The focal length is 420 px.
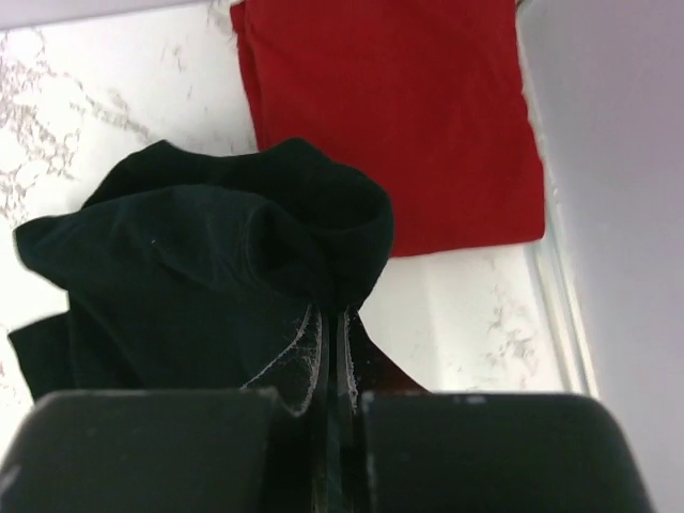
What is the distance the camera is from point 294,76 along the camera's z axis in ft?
0.923

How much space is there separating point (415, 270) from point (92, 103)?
0.270 meters

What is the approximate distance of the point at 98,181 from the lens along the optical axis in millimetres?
297

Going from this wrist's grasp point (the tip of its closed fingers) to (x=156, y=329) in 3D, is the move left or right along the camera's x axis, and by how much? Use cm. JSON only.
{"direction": "left", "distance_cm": 9.3}

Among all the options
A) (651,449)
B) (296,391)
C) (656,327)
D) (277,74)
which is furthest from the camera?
(651,449)

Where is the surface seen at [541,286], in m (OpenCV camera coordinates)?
(0.171, 0.025, 0.353)

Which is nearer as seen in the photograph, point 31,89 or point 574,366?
point 31,89

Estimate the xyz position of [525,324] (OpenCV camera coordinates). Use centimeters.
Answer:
(15.6, 5.6, 35.0)

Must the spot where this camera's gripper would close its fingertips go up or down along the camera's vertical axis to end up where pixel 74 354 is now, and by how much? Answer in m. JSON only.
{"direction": "down", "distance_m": 0.036}

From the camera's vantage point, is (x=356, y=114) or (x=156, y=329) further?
(x=356, y=114)

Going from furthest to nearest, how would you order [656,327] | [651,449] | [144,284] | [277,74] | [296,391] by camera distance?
[651,449], [656,327], [277,74], [144,284], [296,391]

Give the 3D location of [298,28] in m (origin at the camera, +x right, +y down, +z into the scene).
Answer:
(-0.028, -0.154, 0.279)

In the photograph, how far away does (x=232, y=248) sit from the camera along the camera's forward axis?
15.6cm

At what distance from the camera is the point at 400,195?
1.021 ft

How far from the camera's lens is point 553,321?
35.4 cm

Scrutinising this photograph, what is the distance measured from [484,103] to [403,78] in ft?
0.232

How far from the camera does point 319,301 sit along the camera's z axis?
137 millimetres

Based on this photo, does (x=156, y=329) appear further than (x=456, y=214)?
No

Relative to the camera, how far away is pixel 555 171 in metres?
0.366

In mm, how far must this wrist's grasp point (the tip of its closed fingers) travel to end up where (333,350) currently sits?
47

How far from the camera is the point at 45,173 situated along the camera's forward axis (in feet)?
0.956

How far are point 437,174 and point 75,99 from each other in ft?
0.885

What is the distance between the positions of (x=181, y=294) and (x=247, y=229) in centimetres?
7.6

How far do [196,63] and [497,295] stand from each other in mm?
299

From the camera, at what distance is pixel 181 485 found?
0.097 feet

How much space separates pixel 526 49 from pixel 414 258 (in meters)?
0.219

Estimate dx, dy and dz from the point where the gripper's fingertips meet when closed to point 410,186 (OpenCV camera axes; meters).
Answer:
(0.055, -0.074, 0.165)
